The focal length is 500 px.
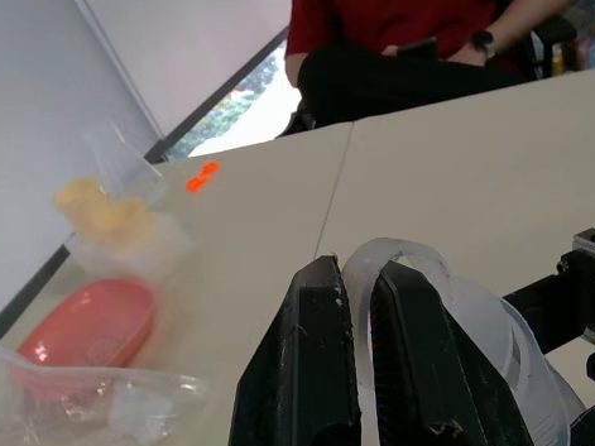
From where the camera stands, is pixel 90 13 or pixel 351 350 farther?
pixel 90 13

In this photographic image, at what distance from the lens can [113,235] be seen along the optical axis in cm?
53.7

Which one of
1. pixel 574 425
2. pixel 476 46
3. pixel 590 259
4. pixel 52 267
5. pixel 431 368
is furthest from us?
pixel 476 46

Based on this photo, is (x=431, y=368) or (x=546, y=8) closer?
(x=431, y=368)

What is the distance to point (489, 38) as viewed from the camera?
1.002m

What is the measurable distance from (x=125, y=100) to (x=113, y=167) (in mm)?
254

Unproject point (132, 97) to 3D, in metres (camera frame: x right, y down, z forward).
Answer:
(-0.316, -0.240, 0.965)

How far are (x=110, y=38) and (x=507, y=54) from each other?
2.648ft

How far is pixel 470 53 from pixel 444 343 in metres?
1.063

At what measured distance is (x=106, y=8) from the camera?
926 millimetres

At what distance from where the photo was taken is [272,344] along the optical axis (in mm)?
74

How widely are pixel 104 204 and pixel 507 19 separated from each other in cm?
89.5

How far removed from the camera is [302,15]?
3.811 feet

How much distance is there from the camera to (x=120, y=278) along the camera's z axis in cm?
54.7

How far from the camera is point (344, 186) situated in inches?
22.91

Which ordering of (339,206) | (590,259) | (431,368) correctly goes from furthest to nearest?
(339,206) > (590,259) > (431,368)

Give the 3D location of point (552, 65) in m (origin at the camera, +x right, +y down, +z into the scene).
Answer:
(0.570, -0.353, 1.102)

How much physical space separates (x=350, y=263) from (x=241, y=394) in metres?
0.044

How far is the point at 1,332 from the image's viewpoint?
0.652 m

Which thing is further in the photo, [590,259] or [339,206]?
[339,206]

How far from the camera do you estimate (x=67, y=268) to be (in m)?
0.687

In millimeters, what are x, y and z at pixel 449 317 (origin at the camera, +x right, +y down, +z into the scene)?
(23, 15, 76)
